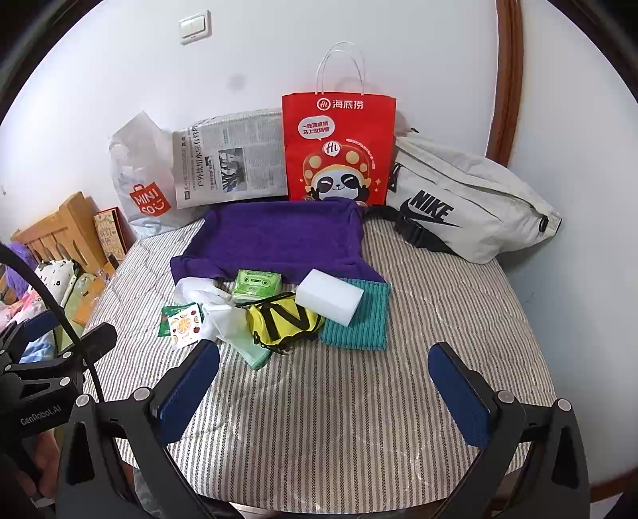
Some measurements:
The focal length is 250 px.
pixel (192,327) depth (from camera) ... 33.8 centimetres.
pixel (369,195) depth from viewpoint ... 53.9 centimetres.
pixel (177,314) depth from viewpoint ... 35.5 centimetres.
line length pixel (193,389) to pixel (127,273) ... 55.3 centimetres.
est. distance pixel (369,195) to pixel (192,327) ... 45.4 centimetres.
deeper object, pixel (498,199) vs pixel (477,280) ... Pixel (477,280).
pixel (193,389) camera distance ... 7.8 centimetres.
